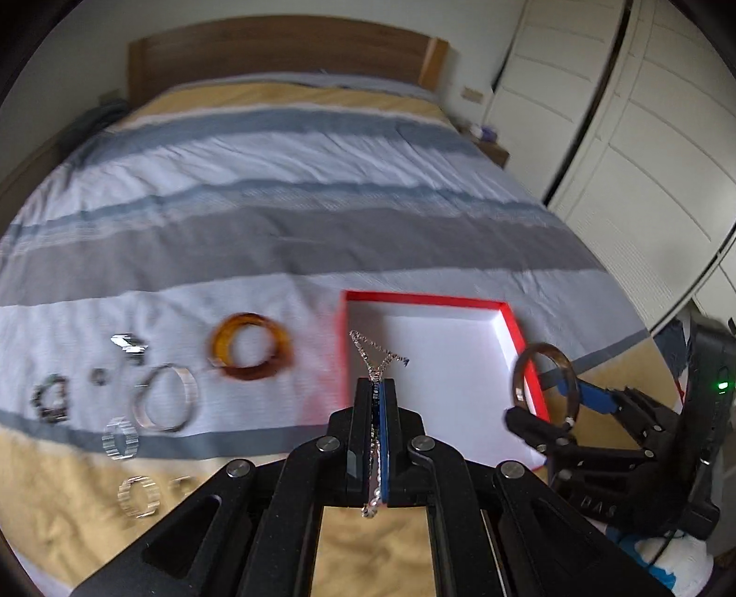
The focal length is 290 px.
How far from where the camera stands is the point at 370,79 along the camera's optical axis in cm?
116.8

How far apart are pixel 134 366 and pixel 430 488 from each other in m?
0.31

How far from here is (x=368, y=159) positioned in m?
0.64

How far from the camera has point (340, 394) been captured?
0.843ft

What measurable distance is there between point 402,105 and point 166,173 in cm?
107.9

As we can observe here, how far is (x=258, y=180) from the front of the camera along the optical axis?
0.48 metres

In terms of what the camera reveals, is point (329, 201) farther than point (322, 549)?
Yes

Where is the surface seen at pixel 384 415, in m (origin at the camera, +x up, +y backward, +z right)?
(-0.038, -0.089, 0.005)

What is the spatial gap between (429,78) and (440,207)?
1433 millimetres

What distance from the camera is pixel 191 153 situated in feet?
1.82

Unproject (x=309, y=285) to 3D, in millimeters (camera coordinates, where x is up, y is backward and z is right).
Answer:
(16, -334, -68)

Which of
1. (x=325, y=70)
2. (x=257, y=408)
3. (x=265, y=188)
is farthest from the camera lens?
(x=325, y=70)

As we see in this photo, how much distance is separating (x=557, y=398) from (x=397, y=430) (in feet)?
1.07

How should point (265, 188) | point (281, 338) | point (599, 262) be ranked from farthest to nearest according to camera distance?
point (599, 262)
point (265, 188)
point (281, 338)

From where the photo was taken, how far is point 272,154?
22.62 inches

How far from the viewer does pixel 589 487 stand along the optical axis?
0.09m

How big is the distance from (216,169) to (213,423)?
0.51 m

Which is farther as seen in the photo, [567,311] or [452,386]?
[567,311]

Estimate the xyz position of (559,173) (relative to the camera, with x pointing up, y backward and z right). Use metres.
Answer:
(0.702, -1.213, 1.038)

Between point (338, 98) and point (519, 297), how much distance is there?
114.4 cm

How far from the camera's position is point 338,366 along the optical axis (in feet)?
0.91

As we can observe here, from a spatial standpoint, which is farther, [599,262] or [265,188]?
[599,262]

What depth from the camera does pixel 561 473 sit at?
0.324ft
